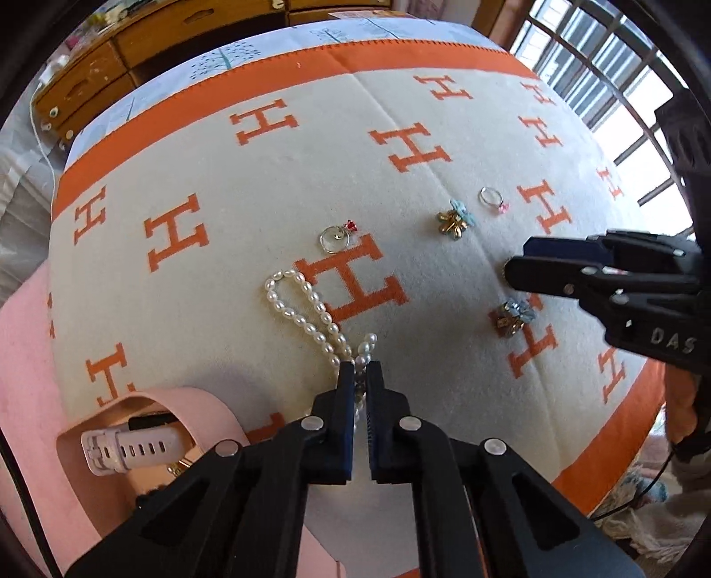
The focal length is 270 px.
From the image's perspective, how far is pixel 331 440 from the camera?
0.074 meters

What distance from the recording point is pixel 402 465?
0.064 meters

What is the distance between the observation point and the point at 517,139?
188 mm

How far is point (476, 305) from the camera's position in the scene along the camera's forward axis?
150 millimetres

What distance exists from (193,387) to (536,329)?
0.213 m

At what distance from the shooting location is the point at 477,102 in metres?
0.195

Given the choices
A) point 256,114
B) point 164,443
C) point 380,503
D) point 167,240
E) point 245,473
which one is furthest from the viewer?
point 256,114

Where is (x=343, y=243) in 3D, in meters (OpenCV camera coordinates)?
(-0.006, -0.033, 0.152)

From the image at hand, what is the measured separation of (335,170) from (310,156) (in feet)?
0.072

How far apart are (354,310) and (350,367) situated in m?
0.038

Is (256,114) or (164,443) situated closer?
(164,443)

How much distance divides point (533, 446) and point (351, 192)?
205mm

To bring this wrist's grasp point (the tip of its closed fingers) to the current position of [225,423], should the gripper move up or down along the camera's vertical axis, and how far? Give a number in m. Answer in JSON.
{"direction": "down", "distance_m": 0.025}

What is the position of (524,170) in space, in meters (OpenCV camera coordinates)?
(0.144, -0.111, 0.179)

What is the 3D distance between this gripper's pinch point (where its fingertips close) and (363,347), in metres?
0.015

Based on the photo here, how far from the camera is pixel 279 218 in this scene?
15.3cm

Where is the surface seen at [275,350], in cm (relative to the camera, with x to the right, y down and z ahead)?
(-4.1, 2.5, 13.8)

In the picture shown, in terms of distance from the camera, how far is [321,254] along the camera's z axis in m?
0.150

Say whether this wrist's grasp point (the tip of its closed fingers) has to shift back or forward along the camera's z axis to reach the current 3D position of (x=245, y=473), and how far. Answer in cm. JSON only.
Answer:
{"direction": "back", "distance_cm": 7.0}

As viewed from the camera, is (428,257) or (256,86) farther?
(256,86)

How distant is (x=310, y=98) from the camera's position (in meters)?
0.178

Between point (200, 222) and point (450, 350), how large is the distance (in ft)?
0.557

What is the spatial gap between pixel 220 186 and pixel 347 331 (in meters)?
0.126

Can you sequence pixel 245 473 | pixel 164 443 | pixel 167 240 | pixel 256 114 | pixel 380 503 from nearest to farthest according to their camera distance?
pixel 245 473
pixel 164 443
pixel 380 503
pixel 167 240
pixel 256 114

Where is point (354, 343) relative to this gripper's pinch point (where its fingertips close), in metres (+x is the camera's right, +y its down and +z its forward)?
(0.001, -0.013, 0.011)

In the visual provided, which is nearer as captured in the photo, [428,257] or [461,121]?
[428,257]

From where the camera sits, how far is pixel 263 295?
143mm
